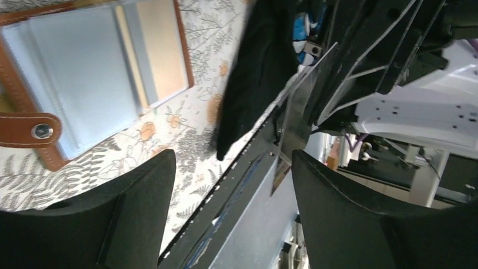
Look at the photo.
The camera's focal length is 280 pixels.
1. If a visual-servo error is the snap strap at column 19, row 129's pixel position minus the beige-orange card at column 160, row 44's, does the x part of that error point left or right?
left
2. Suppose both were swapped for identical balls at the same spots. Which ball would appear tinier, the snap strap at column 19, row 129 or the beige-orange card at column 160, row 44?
the beige-orange card
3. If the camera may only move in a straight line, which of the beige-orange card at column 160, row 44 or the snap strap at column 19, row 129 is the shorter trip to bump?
the snap strap
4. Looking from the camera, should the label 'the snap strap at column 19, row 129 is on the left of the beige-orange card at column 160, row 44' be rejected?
no
